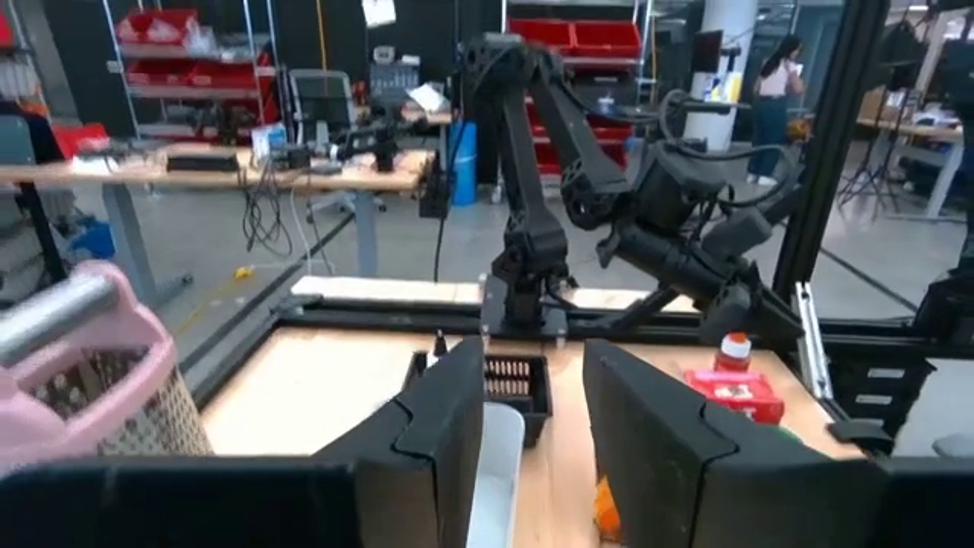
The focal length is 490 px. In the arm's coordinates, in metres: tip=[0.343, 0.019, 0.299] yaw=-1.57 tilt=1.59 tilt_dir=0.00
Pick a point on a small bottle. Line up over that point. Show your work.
Small bottle: at (732, 360)
Spot straight below the gripper: below the image
Gap right in the image ≈ 0.216 m
Gap up in the image ≈ 0.309 m
Image right, in the arm's axes = (cos(yaw), sin(yaw)) = (cos(-1.57), sin(-1.57)) = (0.001, -1.000)
Image up, in the arm's axes = (-sin(yaw), cos(yaw)) = (1.000, 0.001)
Move = gap right × image right + gap up × image up = 0.216 × (0.001, -1.000) + 0.309 × (1.000, 0.001) = (0.309, -0.216) m
Goal = tip + move = (0.343, 0.019) + (0.309, -0.216) = (0.652, -0.197) m
Length of the move = √(0.309² + (-0.216)²) = 0.377 m
Lined up to begin with (within 0.02 m)? 0.377 ≥ 0.02, so no
